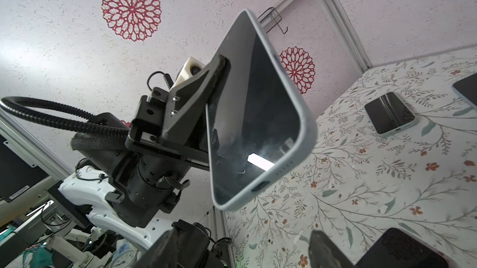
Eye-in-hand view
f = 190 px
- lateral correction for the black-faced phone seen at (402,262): right
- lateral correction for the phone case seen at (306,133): right
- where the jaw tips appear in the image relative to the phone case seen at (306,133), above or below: below
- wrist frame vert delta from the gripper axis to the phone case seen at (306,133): 5.4 centimeters up
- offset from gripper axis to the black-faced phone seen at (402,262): 19.5 centimeters right; 15.2 centimeters down
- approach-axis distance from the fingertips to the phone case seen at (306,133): 0.5 centimeters
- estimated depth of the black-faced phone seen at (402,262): 23.4 centimeters
